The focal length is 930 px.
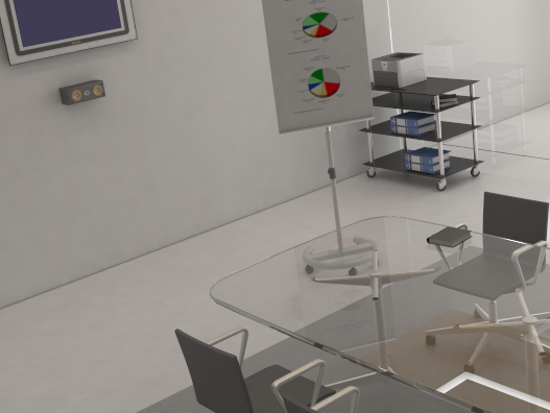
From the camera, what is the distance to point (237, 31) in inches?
297

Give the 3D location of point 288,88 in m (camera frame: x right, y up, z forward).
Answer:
(0.09, 0.78, 6.08)

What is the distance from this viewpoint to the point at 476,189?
7.81 metres

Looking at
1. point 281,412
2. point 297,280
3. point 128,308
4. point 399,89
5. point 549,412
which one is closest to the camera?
point 549,412

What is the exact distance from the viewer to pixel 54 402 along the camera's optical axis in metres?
5.20

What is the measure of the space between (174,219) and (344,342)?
3.83 m

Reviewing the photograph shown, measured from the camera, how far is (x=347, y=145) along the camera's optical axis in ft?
28.0

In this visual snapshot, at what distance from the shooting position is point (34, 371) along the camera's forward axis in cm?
560

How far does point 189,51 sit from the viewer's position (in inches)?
287

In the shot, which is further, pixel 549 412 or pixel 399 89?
pixel 399 89

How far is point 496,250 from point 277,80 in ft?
6.97

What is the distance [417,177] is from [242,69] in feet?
6.30

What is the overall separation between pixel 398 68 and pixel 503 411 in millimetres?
5183

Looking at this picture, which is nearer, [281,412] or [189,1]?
[281,412]

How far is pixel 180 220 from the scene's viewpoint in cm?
749

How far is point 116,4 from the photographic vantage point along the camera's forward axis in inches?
266

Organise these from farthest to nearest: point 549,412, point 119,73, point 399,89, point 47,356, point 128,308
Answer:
point 399,89 → point 119,73 → point 128,308 → point 47,356 → point 549,412

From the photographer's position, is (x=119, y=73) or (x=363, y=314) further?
(x=119, y=73)

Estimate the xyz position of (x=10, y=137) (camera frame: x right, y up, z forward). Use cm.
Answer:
(-183, 48, 648)

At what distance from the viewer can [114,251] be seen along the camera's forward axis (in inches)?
282

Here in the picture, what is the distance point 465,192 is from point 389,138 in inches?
52.5

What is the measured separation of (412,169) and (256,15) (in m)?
1.90

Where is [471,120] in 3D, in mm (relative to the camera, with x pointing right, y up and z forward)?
(1746, 766, 8179)
